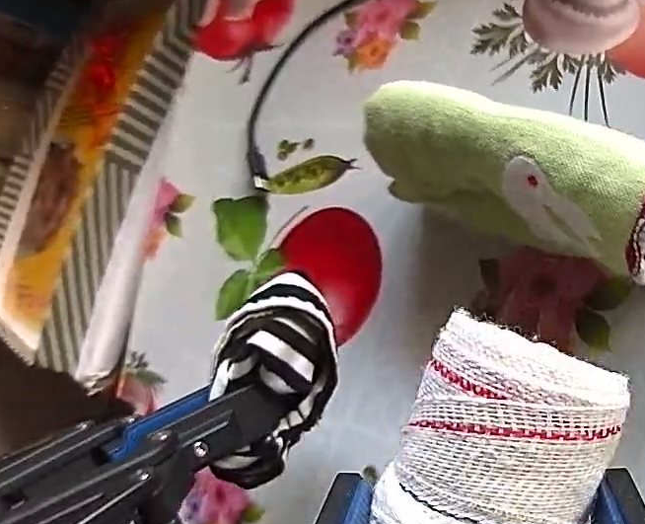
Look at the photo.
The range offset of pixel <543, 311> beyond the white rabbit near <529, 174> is 1.5 in.
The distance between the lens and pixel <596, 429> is 3.6 in.
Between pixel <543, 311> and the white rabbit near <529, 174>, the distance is 2.3 in.
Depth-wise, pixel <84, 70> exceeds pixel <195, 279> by 8.9 in.
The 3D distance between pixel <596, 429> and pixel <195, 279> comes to 10.6 in.
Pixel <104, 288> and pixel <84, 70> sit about 10.5 in from each other.
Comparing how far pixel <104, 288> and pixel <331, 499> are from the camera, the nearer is pixel <331, 499>.
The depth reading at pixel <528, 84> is 9.1 in.
